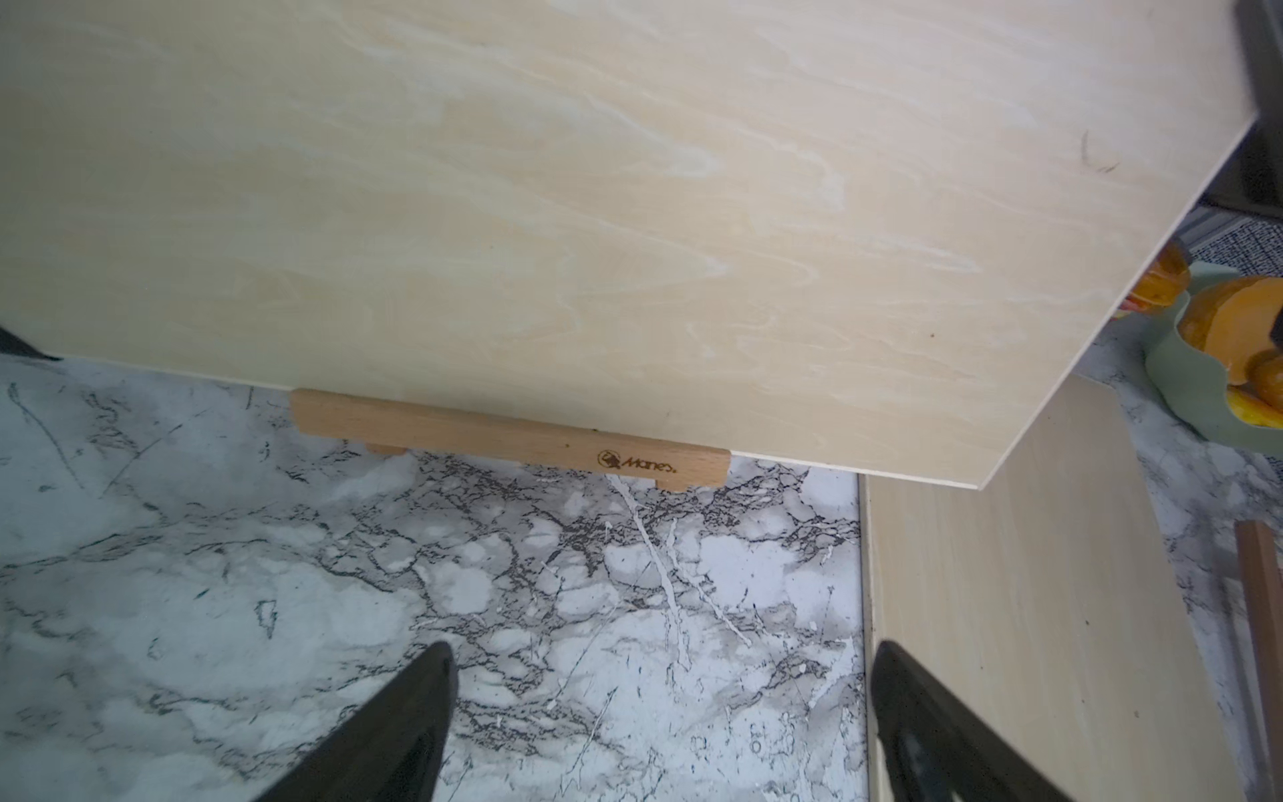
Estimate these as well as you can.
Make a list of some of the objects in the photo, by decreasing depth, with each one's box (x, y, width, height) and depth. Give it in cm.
- light wooden board: [861, 376, 381, 426]; 32.5 cm
- light wooden board: [0, 0, 1251, 486]; 15.3 cm

